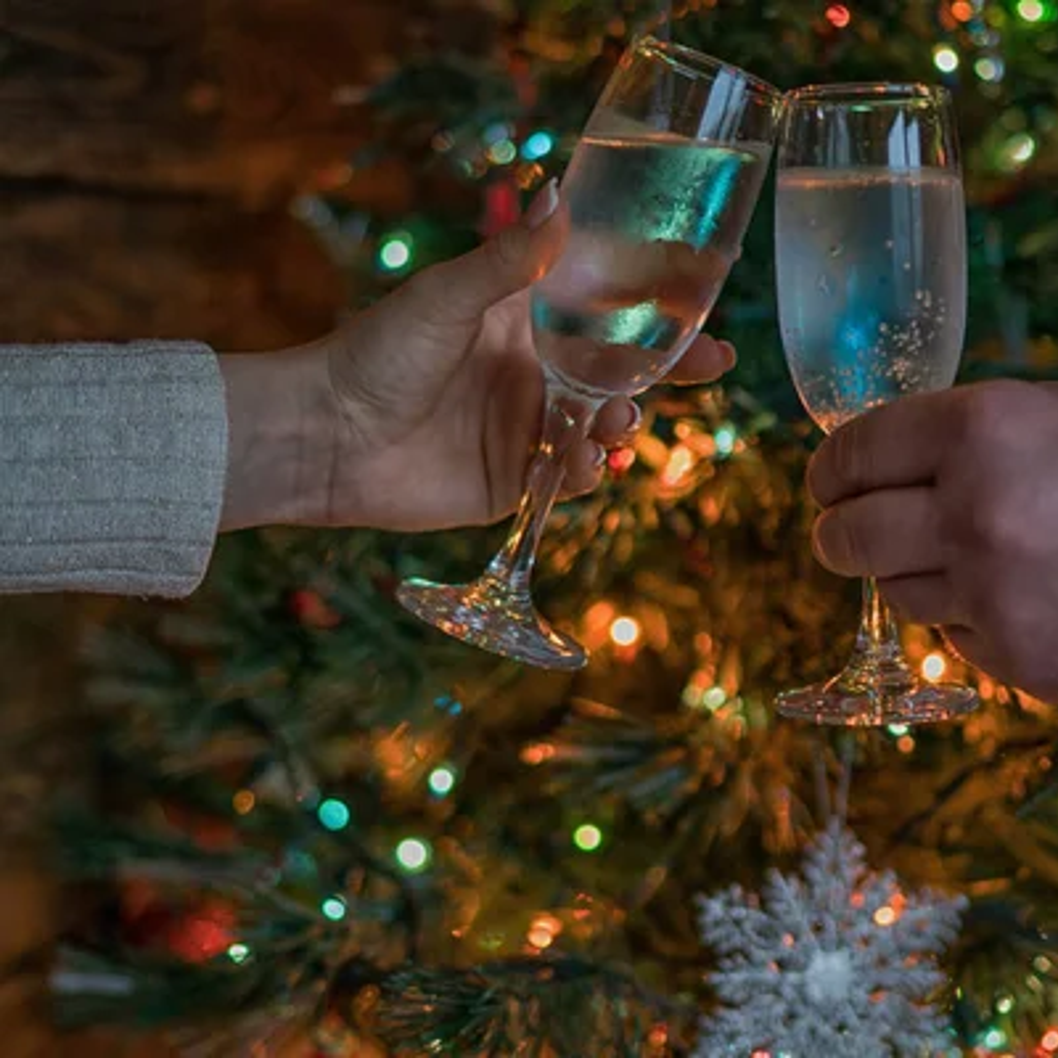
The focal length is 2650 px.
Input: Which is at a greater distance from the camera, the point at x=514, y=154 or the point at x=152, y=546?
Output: The point at x=514, y=154
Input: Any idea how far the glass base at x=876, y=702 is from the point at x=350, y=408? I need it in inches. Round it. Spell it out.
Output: Ten inches
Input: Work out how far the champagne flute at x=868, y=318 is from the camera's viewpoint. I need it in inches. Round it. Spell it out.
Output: Thirty-five inches
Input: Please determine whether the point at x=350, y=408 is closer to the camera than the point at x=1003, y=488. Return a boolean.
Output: False
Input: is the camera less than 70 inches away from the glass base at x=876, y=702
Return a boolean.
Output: True
